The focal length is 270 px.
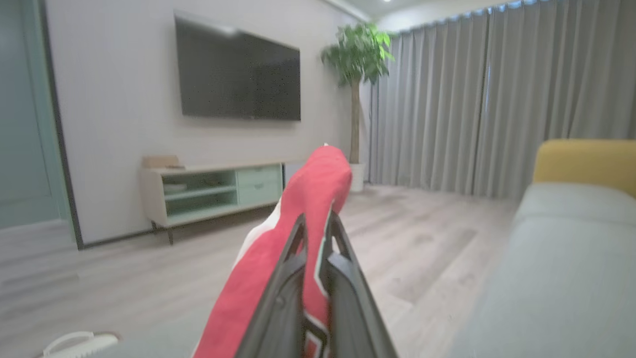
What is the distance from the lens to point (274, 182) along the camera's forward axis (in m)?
2.37

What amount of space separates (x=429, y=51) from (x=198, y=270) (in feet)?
11.33

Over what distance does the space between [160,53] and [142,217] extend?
1.15 m

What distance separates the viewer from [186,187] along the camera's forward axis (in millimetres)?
1980

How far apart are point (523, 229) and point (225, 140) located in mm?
2083

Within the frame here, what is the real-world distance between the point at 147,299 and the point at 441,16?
3.87 metres

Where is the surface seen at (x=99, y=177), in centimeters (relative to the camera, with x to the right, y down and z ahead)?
(-139.7, -1.2, 170.1)

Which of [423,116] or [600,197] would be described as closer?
[600,197]

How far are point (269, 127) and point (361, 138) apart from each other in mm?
1516

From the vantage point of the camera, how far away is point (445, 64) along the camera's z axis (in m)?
3.29

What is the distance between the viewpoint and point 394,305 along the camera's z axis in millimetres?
1102

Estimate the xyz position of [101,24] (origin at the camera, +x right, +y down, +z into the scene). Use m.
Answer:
(-1.306, -0.936, 1.640)

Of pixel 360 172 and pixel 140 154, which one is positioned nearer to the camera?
pixel 140 154

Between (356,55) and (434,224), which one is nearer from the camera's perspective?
(434,224)

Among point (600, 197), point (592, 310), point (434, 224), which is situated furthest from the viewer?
point (434, 224)

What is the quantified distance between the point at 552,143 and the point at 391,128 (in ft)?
6.28

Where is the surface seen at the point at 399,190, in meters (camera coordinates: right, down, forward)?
(1.069, 0.148, 3.579)

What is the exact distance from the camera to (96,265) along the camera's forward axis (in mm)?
1486

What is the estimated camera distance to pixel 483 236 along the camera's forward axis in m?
1.85

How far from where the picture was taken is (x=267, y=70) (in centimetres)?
246.8

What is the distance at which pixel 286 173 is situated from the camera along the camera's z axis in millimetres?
2413

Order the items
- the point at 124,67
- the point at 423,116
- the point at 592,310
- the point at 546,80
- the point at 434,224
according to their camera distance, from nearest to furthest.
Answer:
1. the point at 592,310
2. the point at 124,67
3. the point at 434,224
4. the point at 546,80
5. the point at 423,116

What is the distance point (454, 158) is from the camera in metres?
3.33
